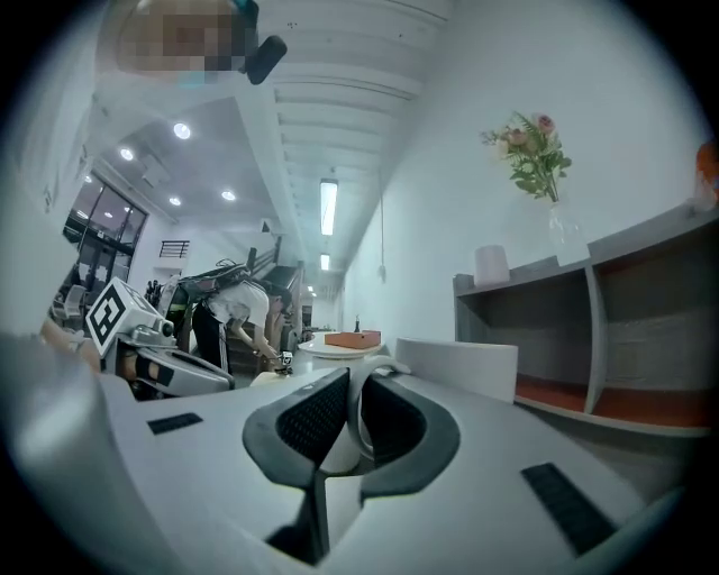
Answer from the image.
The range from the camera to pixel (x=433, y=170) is 2.5 feet.
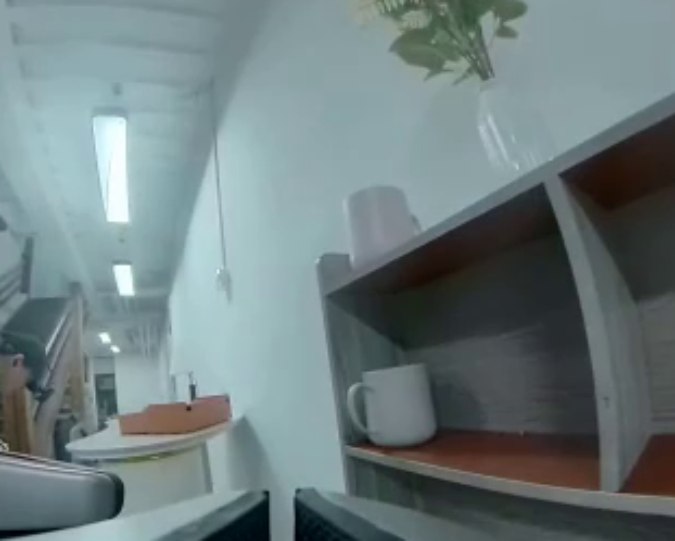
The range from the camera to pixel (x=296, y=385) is 2.8 feet.
